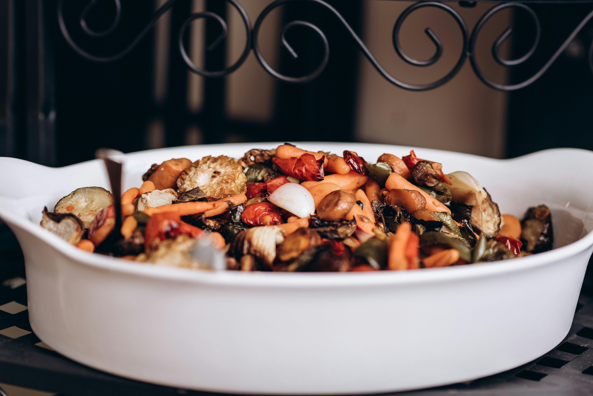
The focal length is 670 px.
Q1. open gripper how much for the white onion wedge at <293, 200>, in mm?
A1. Looks like 18 millimetres.

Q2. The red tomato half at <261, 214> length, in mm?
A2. Somewhere around 25 millimetres.

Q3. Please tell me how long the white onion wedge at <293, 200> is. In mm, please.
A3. It's 27 millimetres long.

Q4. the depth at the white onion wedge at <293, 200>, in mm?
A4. Looks like 421 millimetres.

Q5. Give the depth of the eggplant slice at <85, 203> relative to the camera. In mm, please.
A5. Looks like 443 millimetres.

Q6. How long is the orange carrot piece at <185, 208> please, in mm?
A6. around 51 millimetres

